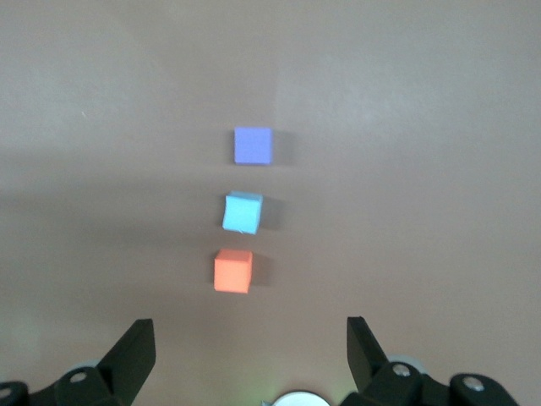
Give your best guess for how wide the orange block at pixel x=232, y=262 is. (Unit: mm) 68 millimetres wide.
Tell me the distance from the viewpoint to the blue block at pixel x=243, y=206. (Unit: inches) Looks like 23.2 inches.
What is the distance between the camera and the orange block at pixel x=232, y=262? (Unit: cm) I'd say 60.5 centimetres.
